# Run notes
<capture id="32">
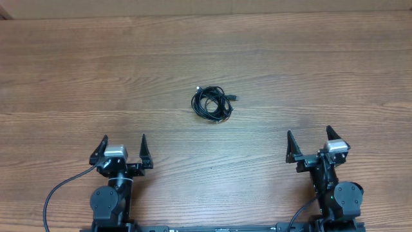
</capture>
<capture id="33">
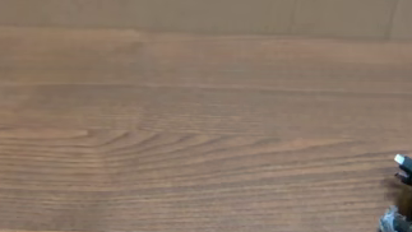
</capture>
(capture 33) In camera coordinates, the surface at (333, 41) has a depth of 61.5 centimeters.
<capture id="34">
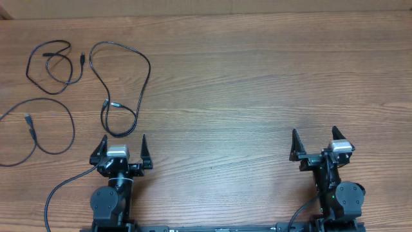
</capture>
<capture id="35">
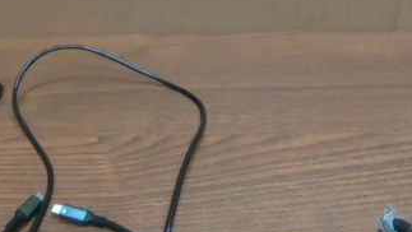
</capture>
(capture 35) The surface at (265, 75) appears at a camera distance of 50.3 centimeters.
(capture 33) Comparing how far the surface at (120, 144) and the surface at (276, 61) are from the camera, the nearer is the surface at (120, 144).
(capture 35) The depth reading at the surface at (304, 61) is 53.6 centimeters.
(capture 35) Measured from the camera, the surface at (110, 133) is 40.6 centimeters away.
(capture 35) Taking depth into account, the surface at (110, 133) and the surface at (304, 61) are 26.9 centimeters apart.
